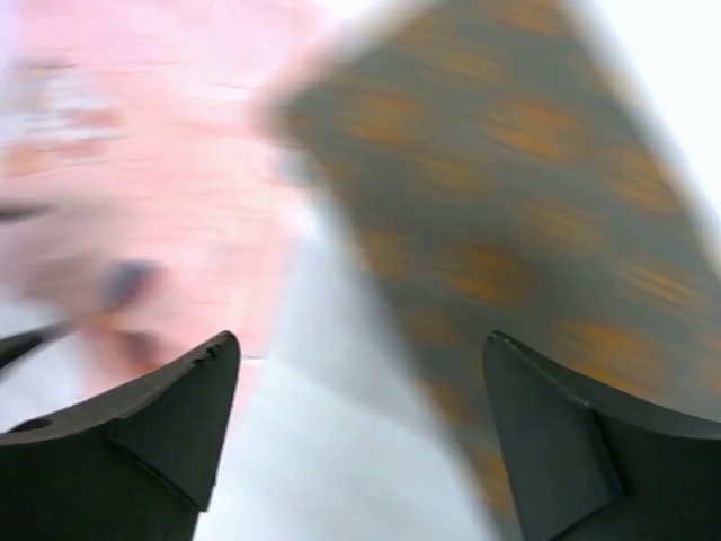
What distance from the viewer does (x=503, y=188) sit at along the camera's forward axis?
0.243 metres

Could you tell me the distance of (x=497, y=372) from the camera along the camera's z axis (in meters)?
0.133

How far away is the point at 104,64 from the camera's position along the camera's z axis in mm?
371

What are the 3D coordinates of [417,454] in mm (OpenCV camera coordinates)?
(31, 108, 263)

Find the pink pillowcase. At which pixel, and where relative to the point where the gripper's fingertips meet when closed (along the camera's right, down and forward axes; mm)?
[135, 147], offset (-185, -126, 208)

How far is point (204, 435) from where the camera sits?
11.5cm

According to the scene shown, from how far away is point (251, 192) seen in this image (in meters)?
0.308

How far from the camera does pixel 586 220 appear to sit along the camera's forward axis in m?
0.228

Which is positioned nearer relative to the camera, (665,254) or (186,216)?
(665,254)

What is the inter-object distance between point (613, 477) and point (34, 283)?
1.582ft

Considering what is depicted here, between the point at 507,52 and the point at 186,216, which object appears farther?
the point at 186,216

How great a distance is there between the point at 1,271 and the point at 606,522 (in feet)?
1.735

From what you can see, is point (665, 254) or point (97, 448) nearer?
point (97, 448)

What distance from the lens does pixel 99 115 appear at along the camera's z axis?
373 mm

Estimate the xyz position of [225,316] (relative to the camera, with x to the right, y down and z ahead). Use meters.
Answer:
(-0.100, 0.031, 0.317)

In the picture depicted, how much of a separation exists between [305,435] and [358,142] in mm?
193

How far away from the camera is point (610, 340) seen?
0.730 feet

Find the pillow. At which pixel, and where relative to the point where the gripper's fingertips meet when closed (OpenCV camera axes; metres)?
[507,225], offset (0.079, -0.049, 0.093)

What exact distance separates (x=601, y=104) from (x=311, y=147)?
0.169m
